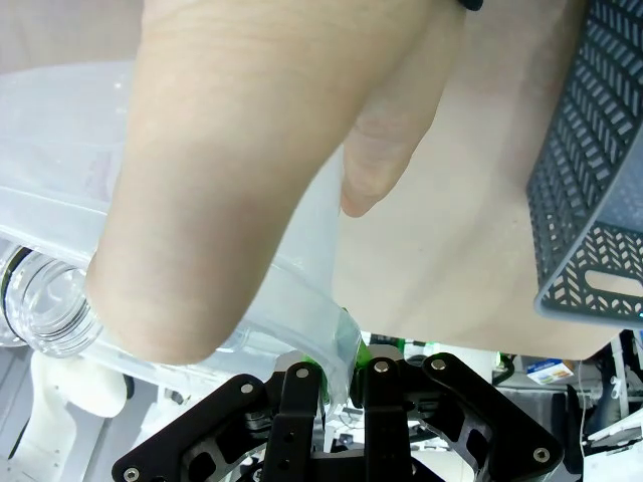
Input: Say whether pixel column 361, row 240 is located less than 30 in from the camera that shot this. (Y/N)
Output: Y
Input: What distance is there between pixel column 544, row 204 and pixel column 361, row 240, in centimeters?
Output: 21 cm
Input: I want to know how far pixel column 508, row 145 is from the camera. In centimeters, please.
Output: 28 cm
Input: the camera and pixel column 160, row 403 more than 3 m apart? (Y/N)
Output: N
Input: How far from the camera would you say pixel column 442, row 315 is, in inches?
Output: 20 in
